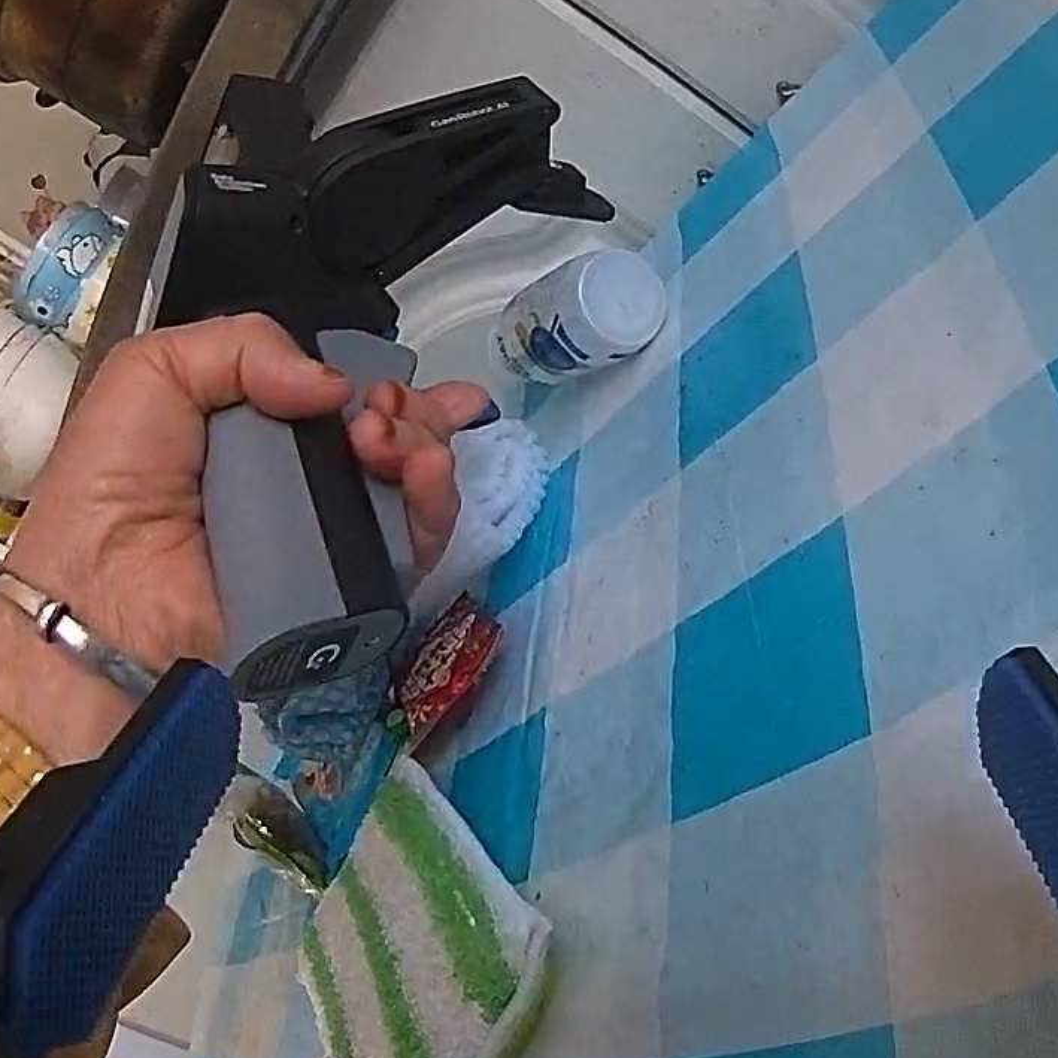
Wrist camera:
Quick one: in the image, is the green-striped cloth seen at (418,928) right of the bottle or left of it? Left.
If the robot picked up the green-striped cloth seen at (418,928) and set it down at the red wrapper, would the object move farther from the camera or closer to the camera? Farther.
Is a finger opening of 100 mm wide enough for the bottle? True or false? True.
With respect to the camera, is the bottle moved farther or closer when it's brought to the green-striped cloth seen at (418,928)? Closer.
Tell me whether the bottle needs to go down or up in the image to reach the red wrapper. Down.
